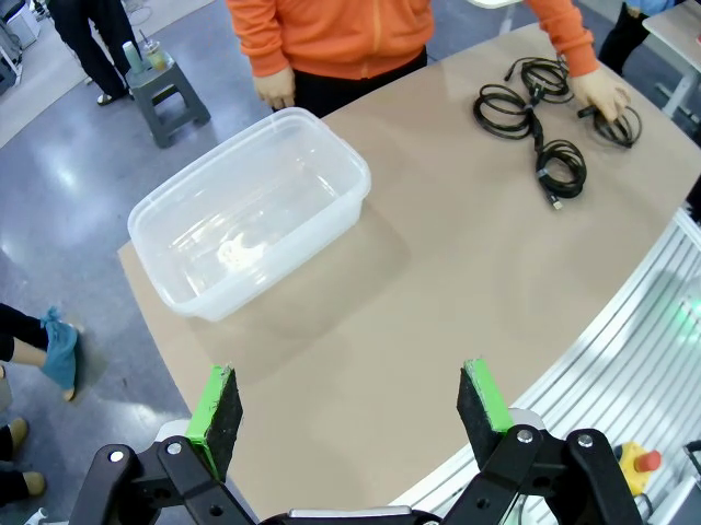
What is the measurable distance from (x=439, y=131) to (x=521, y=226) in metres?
0.240

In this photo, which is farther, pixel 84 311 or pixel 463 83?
pixel 84 311

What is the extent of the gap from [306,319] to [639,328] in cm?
66.5

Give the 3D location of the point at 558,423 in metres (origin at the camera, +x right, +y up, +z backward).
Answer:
(0.372, -0.275, -0.606)

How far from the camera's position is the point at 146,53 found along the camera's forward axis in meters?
1.527

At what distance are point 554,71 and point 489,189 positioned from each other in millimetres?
436

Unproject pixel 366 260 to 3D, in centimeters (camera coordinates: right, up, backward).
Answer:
(2.5, 1.4, -60.3)

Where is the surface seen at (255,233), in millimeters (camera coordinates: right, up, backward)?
(-151, 59, -626)

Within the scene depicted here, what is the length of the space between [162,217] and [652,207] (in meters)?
0.885

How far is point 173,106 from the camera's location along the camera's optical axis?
2.047m

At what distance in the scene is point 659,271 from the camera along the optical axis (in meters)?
0.704

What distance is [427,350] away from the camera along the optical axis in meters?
0.539

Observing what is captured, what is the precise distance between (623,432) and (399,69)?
0.915 meters

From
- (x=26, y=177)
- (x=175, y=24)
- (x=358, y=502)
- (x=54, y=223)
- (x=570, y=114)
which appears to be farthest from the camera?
(x=175, y=24)

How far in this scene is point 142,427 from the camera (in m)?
1.334

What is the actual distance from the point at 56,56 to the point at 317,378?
3.296 meters

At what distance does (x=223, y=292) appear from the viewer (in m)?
0.484

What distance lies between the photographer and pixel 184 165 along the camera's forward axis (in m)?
1.878

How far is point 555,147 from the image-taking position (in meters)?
0.628

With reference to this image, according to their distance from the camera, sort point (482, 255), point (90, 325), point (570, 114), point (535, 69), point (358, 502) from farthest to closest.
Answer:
point (90, 325)
point (535, 69)
point (570, 114)
point (482, 255)
point (358, 502)

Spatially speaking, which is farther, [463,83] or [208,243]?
[463,83]

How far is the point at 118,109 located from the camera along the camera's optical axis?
2.164m

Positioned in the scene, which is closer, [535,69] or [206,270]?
[206,270]
